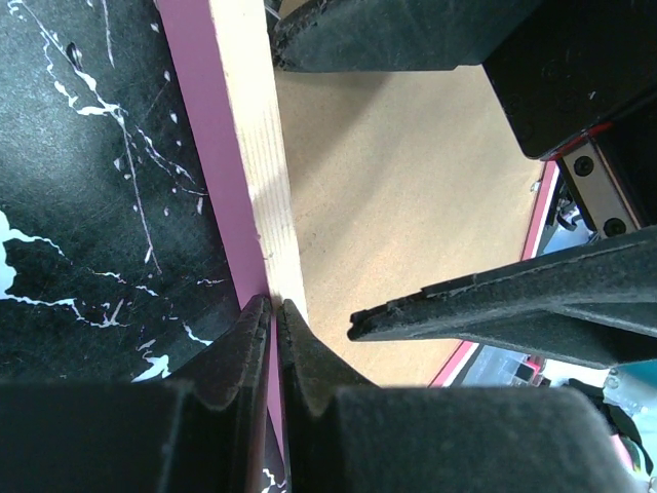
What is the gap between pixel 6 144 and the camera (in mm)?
84

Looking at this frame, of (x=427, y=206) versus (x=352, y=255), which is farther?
(x=427, y=206)

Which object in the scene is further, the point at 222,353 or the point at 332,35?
the point at 332,35

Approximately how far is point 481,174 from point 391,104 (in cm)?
12.8

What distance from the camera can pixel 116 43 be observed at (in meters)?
0.095

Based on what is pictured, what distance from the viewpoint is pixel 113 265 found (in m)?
0.113

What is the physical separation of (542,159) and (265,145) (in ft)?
0.294

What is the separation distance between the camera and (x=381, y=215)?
0.675 feet

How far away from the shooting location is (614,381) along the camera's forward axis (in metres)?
2.385

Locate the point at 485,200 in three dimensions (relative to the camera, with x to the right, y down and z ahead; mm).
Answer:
(103, -30, 309)

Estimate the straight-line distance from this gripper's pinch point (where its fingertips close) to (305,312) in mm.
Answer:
17

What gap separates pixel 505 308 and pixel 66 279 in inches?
3.94

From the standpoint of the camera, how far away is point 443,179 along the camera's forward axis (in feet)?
0.802

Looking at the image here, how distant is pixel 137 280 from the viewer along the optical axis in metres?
0.121

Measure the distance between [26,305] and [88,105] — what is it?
1.96 inches

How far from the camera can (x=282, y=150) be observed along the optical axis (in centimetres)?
12.0

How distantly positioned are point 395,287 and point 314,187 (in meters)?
0.109

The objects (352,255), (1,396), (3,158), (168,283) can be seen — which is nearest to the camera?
(1,396)

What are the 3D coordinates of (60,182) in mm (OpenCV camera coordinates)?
(-61, -15, 95)

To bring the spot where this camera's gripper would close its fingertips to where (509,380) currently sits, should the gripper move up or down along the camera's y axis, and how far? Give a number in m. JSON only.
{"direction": "down", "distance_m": 0.225}

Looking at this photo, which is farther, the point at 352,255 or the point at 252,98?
the point at 352,255

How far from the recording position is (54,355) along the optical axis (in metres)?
0.108

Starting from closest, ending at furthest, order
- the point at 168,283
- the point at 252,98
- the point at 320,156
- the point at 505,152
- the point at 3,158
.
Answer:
the point at 3,158
the point at 252,98
the point at 168,283
the point at 320,156
the point at 505,152

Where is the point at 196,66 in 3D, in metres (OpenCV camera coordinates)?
(-0.031, -0.043, 0.103)

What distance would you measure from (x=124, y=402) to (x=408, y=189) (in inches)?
7.76

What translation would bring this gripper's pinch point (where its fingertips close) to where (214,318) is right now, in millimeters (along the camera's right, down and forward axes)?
(-21, 6, 6)

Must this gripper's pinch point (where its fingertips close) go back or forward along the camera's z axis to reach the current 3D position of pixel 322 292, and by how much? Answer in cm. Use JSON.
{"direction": "forward", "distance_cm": 4.2}
